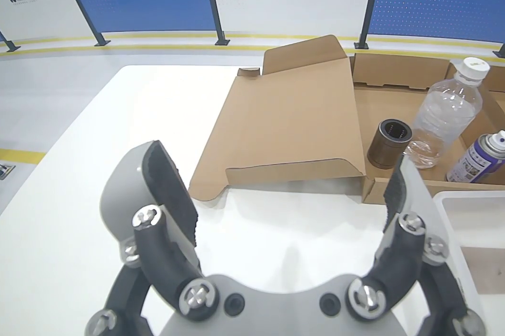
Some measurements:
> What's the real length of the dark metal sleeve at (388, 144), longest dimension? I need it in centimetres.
approx. 8.2 centimeters
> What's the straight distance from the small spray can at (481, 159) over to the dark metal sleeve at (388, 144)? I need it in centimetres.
approx. 11.9 centimeters
